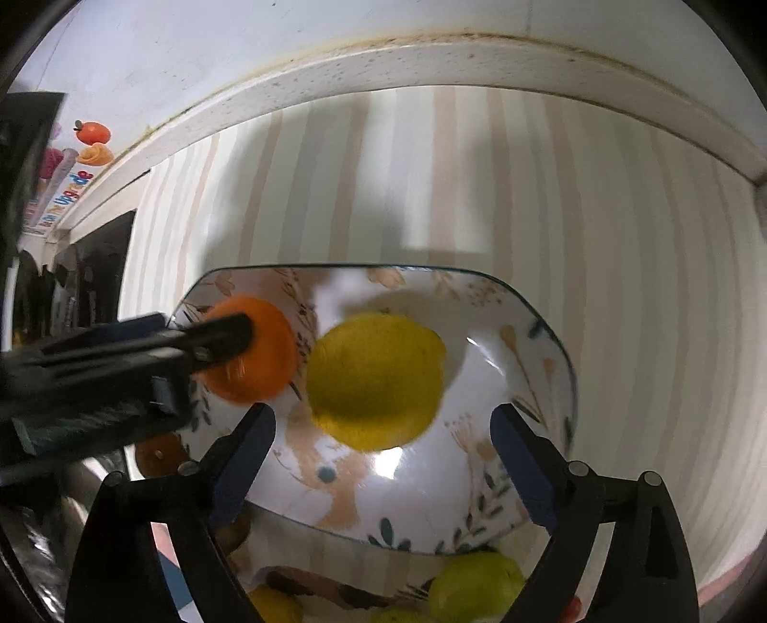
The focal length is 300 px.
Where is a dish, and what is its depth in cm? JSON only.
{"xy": [552, 336], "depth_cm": 12.0}
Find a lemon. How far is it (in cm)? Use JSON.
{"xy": [377, 381], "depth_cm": 10.8}
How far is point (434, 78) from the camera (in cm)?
16.1
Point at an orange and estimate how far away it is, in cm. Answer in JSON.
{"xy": [259, 357], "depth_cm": 14.0}
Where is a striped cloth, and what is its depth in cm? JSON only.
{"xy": [623, 288], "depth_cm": 13.4}
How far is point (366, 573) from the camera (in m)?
0.168
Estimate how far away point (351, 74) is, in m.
0.163
